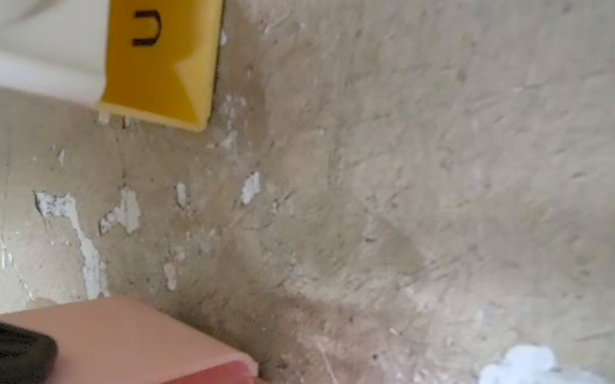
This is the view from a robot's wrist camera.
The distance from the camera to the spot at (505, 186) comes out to 9.4 cm.
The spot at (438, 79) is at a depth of 10.4 cm.
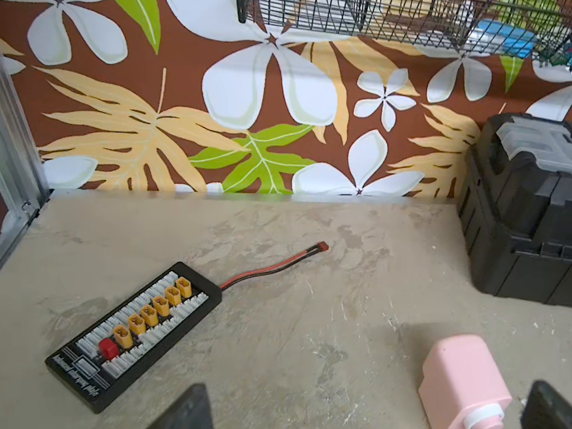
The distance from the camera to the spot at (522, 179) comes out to 37.5 cm.
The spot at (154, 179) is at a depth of 63.0 cm.
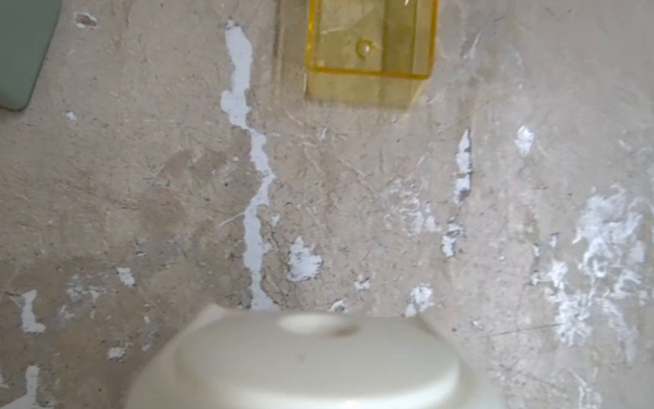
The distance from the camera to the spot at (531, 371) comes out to 18.9 cm.
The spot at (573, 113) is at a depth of 20.9 cm.
